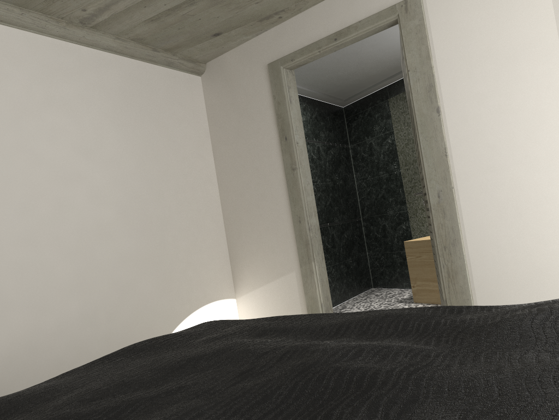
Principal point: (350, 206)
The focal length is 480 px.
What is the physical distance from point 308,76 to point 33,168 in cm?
324

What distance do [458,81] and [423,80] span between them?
0.24 metres

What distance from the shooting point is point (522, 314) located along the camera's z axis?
3.89ft

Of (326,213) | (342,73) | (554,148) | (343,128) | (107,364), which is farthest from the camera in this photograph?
(343,128)

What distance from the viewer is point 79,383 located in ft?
4.23

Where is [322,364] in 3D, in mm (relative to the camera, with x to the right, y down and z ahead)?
(-63, 343, 1036)

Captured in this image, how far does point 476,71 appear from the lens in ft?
10.0

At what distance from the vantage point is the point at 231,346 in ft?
4.52

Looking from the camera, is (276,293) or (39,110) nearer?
(39,110)

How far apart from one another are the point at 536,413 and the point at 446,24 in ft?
9.42

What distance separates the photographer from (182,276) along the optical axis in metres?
4.04

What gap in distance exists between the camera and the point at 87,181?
11.2 ft

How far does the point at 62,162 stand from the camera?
3279 mm

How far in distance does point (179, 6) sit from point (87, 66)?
0.85 meters

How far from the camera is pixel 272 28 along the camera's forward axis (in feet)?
13.2

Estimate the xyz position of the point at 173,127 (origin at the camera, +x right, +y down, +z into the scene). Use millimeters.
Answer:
(-1571, -700, 4218)

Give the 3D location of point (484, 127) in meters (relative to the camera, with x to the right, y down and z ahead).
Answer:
(0.85, -0.51, 3.05)

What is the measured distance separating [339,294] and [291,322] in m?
4.76

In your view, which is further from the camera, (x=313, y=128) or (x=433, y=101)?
(x=313, y=128)

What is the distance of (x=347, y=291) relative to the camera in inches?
258

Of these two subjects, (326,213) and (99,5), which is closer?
(99,5)

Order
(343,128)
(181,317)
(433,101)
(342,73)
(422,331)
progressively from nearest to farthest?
(422,331)
(433,101)
(181,317)
(342,73)
(343,128)

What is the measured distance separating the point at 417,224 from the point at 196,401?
550cm
